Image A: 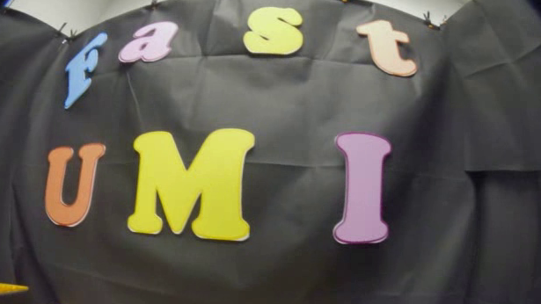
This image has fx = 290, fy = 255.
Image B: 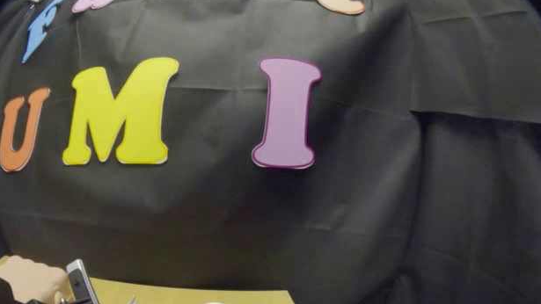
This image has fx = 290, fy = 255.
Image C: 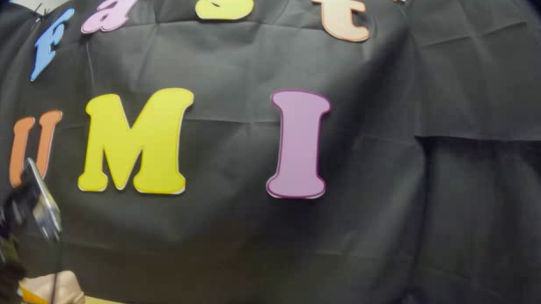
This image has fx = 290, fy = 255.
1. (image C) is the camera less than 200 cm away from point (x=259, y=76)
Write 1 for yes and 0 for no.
1
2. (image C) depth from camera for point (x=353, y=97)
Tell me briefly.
Depth: 87.5 cm.
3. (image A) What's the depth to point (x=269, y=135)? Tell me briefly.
Roughly 79.1 cm from the viewpoint.
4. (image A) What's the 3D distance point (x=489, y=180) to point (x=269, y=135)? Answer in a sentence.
The distance is about 76.5 cm.
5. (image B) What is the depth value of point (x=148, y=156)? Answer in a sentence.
I'd say 72.2 cm.
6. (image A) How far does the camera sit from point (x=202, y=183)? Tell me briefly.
Roughly 76.4 cm from the viewpoint.
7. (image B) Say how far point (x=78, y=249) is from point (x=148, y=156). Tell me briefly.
About 39.1 cm apart.
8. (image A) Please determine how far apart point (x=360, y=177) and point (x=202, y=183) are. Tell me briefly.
approx 42.2 cm
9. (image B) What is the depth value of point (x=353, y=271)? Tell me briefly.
Roughly 81.6 cm.
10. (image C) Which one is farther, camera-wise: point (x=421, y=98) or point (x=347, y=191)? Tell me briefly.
Farther: point (x=421, y=98)
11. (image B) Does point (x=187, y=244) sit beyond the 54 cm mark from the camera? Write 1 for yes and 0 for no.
1
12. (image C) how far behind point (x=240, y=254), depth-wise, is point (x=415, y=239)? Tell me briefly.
by 12.6 cm
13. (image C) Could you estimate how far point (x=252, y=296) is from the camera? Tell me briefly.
Roughly 74.9 cm.
